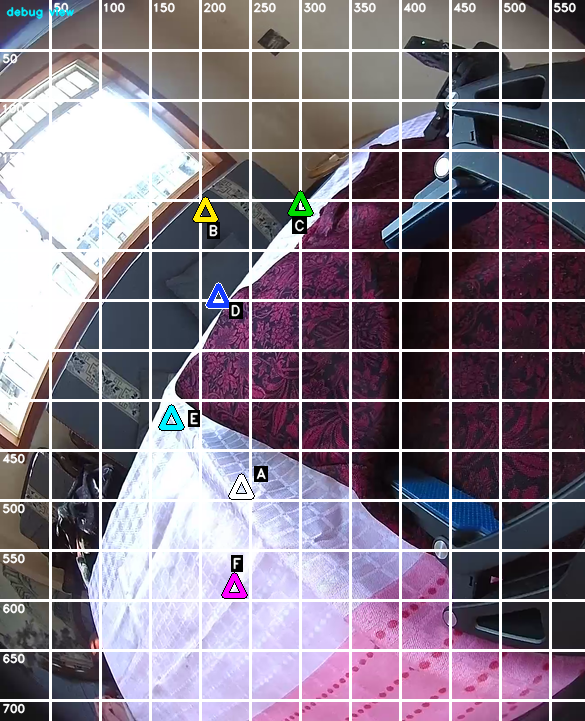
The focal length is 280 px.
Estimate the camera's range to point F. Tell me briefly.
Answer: 12.7 centimeters.
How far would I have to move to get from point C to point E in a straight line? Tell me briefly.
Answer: 139.9 centimeters
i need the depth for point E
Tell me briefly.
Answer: 29.2 centimeters.
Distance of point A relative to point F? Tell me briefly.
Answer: About 7.2 centimeters.
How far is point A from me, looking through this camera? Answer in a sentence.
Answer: It's 14.2 centimeters away.
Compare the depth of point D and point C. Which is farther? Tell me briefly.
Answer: Point C, by depth.
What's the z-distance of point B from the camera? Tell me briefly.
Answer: Close to 108.7 centimeters.
